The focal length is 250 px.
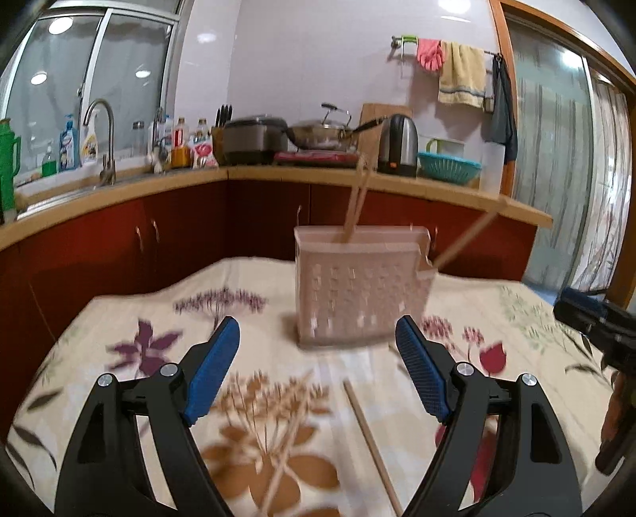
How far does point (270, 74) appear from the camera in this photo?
118.8cm

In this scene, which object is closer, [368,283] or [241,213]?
[368,283]

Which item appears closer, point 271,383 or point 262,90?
point 271,383

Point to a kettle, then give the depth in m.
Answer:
[398, 145], 0.730 m

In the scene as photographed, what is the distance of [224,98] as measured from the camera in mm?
1325

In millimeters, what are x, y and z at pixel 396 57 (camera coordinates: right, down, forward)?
(403, -1026, 904)

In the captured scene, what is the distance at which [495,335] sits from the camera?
31.8 cm

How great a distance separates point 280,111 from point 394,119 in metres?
0.847

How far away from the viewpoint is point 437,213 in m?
0.624

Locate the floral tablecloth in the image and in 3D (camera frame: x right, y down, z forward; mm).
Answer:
(159, 318), at (-254, 99, 323)

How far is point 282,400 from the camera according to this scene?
0.744 ft

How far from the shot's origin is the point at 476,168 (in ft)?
2.497

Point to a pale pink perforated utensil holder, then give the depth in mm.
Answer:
(360, 286), 270 mm

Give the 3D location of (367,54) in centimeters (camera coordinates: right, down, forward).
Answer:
(26.1, -107.3, 95.2)

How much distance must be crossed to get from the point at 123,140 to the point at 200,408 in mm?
1492

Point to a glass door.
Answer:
[557, 159]

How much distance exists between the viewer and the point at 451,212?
23.84 inches

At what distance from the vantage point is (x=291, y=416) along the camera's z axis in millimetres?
210

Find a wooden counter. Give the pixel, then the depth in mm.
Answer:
(398,183), 633 mm

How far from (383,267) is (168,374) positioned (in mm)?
235

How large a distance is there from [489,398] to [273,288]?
0.431m

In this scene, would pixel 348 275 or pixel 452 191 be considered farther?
pixel 452 191
